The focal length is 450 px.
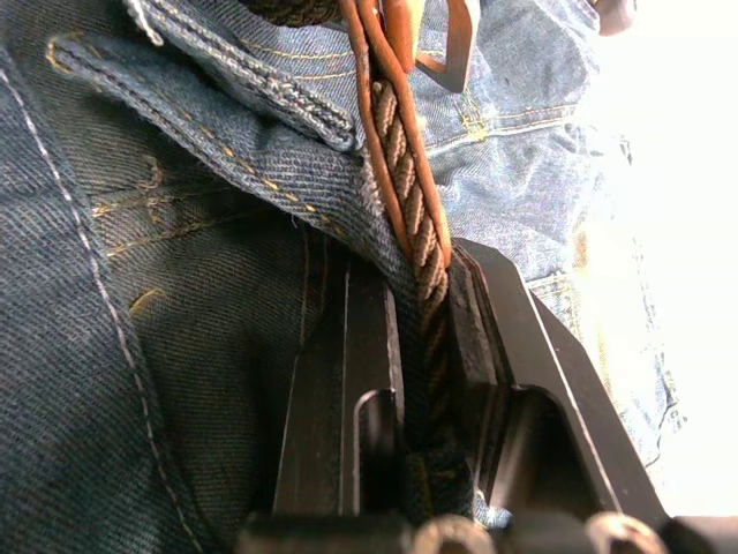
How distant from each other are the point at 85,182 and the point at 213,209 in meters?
0.023

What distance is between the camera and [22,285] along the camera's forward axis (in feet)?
0.223

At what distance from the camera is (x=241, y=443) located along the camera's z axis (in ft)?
0.272

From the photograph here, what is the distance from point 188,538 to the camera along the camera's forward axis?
7.4cm

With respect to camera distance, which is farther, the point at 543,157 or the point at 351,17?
the point at 543,157

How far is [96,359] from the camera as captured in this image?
0.237 feet

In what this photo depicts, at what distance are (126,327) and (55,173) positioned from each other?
0.028 meters

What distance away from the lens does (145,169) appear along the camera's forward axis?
0.084m

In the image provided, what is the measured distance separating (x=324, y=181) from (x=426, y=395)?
0.126 feet

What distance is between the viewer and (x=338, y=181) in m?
0.076

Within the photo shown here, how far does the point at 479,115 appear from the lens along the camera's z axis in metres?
0.192

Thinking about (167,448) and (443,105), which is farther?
(443,105)

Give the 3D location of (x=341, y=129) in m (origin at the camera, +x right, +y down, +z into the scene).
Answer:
(-0.005, -0.025, 0.079)

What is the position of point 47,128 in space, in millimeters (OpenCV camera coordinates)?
(-54, -24, 75)

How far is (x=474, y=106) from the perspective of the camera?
0.628 feet

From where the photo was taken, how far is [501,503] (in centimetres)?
6.5

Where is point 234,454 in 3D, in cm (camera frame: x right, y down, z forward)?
(-2.4, 3.3, 8.2)

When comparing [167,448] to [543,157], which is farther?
[543,157]

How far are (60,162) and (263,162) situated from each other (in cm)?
3.4

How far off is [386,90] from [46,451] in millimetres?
74
